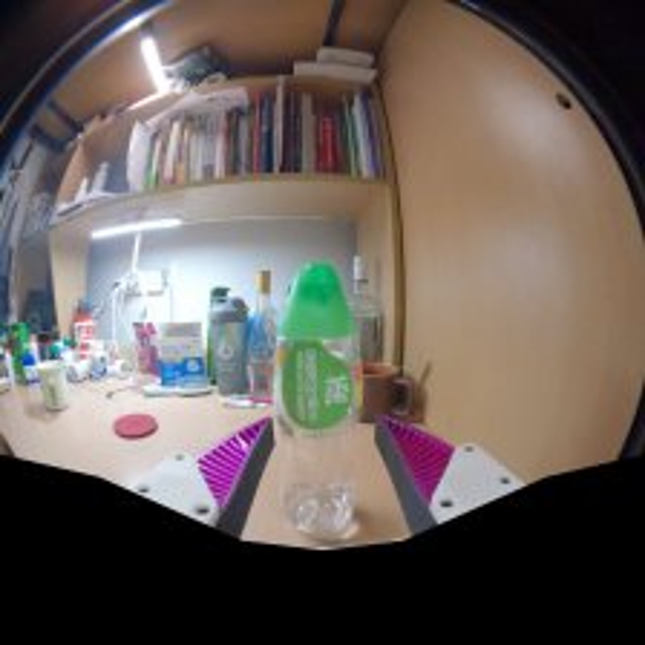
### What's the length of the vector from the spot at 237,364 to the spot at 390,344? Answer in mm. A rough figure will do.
~330 mm.

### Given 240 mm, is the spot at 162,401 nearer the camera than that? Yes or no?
No.

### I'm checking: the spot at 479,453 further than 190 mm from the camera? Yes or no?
No.

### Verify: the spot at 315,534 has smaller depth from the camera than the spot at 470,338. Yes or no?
Yes.

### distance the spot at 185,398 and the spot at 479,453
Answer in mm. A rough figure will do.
~557 mm.

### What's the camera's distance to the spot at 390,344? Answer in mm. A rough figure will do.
~511 mm.

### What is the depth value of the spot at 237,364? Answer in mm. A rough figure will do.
~525 mm.

